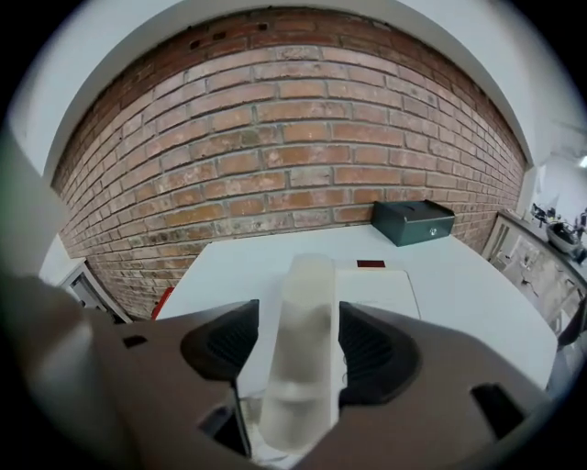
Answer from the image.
deeper of point (264, 199) and point (206, 268): Point (264, 199).
point (367, 219) farther than point (268, 193) by: 5.8 centimetres.
farthest of point (269, 240) and point (395, 220): Point (269, 240).
distance between point (395, 220) and point (240, 258): 41.1 centimetres.
point (240, 258) depth estimate: 34.0 centimetres.
